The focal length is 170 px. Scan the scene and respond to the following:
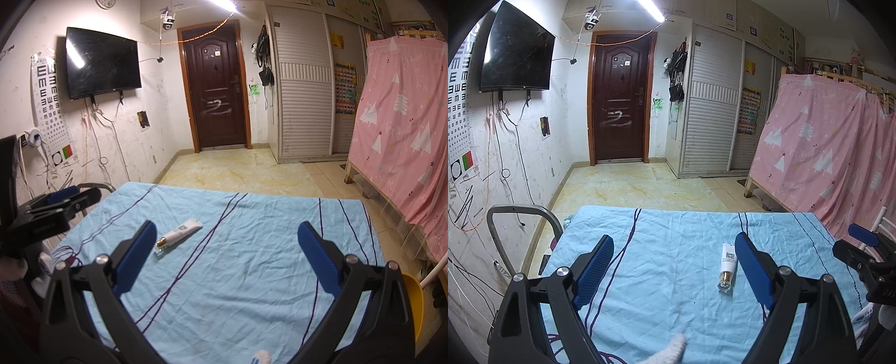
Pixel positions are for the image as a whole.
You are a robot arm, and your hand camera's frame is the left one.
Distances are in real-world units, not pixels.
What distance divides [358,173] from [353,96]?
42.78 inches

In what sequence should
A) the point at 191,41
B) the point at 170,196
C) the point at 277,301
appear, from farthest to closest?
the point at 191,41 > the point at 170,196 > the point at 277,301

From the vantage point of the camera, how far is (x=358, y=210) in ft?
0.788

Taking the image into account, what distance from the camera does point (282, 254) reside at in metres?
0.204

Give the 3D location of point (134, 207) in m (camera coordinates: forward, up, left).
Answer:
(0.327, -0.066, 0.198)

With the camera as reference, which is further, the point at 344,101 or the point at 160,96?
the point at 160,96

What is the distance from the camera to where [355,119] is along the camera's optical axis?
5.701 feet

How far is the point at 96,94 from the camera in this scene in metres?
0.878

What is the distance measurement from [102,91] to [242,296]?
142.2 centimetres

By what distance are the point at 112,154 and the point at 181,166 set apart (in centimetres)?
121.5

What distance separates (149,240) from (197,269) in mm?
137

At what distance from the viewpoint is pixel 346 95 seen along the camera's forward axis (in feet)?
5.265

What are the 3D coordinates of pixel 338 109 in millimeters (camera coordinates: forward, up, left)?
(1717, 831, -1389)

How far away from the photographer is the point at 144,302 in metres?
0.150

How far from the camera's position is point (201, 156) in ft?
8.289

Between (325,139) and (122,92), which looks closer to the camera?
(122,92)

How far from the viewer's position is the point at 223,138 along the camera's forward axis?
103.43 inches
